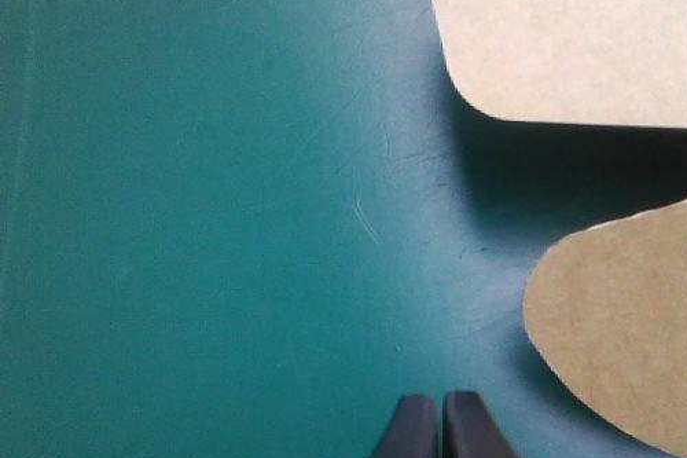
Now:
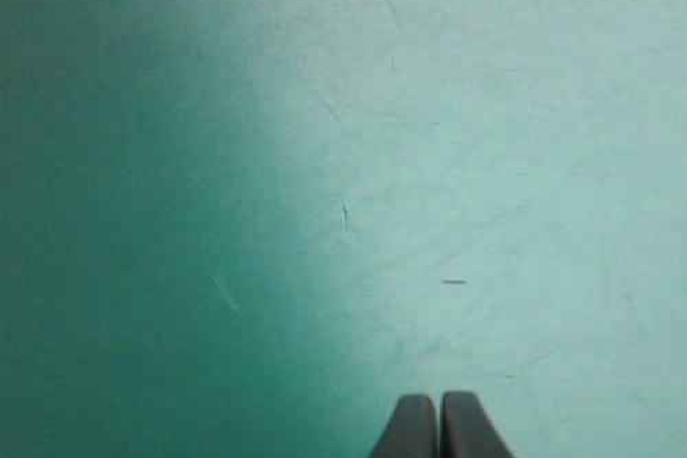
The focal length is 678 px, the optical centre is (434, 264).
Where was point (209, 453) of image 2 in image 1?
[350, 385]
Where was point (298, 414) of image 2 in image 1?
[436, 355]
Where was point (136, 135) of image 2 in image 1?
[287, 73]
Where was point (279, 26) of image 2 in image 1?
out of view
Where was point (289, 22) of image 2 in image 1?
out of view
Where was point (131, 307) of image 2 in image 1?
[280, 241]
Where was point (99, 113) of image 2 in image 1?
[253, 51]
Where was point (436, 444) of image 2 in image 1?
on the gripper
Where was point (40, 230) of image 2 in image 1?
[199, 164]
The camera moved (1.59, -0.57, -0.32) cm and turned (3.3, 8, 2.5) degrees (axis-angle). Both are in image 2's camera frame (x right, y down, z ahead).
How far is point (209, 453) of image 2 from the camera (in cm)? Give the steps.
Same point in image 1: (350, 385)
Lens distortion: small
Without the rotation = (350, 385) rotated by (-3.3, -8, -2.5) degrees = (256, 436)
Shift in x = 256 − 209 = 47 px
Pixels from centre = 256 − 434 = -178 px
Depth = (focal length × move right − pixels from centre × move ahead) / shift = (678 × 1.59 − (-178) × (-0.32)) / 47 = (1078.02 − 56.96) / 47 = 1021.06 / 47 = 21.7 cm
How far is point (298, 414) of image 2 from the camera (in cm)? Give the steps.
Same point in image 1: (436, 355)
Lens distortion: small
Without the rotation = (436, 355) rotated by (-3.3, -8, -2.5) degrees = (345, 398)
Shift in x = 345 − 298 = 47 px
Pixels from centre = 345 − 434 = -89 px
Depth = (focal length × move right − pixels from centre × move ahead) / shift = (678 × 1.59 − (-89) × (-0.32)) / 47 = (1078.02 − 28.48) / 47 = 1049.54 / 47 = 22.3 cm
